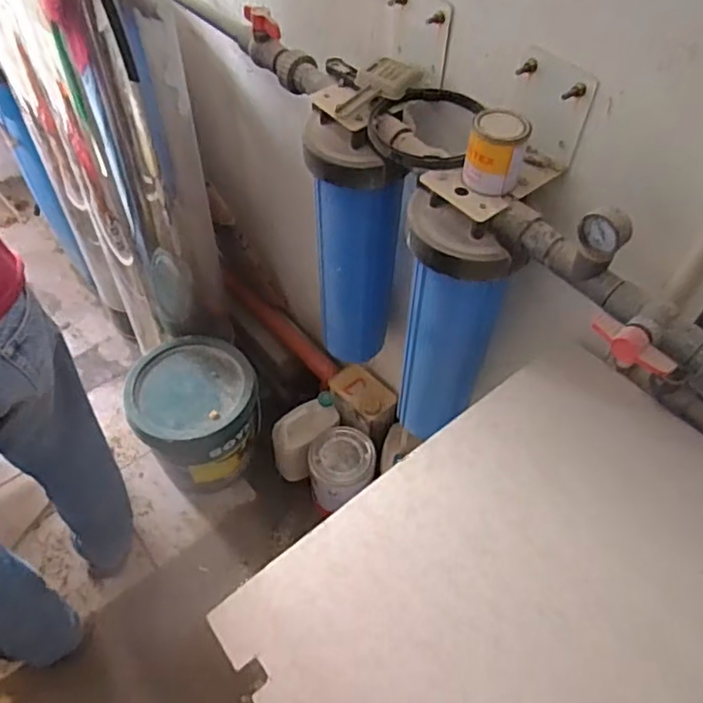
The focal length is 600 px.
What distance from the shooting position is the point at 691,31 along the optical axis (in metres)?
0.603

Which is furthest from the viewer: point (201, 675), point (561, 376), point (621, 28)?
point (201, 675)

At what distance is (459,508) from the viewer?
2.521 feet

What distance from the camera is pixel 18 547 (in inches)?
59.98

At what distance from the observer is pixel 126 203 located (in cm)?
130.1

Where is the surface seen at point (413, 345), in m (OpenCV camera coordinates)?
(0.105, -0.010, 1.013)

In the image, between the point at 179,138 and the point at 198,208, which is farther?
the point at 198,208

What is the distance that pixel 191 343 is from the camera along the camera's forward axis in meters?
1.522

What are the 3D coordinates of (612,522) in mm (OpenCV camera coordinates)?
(326, 213, 743)

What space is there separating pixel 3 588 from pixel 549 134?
1.191 metres

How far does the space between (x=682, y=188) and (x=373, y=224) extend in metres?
0.479

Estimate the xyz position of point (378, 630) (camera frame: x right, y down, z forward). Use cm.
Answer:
(3.1, 33.0, 70.4)

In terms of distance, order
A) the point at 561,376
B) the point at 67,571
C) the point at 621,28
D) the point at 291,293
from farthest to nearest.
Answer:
the point at 291,293 > the point at 67,571 > the point at 561,376 > the point at 621,28

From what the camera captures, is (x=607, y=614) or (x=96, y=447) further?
(x=96, y=447)

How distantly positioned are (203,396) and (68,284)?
110.2 centimetres

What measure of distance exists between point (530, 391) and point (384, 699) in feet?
1.438

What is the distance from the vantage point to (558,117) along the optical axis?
75.9 centimetres

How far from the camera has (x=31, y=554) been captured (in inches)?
59.54

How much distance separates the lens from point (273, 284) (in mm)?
1783

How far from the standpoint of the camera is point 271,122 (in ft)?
4.856

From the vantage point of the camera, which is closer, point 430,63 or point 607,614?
point 607,614

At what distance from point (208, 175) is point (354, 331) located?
0.791 m

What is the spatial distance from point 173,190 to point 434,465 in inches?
35.32
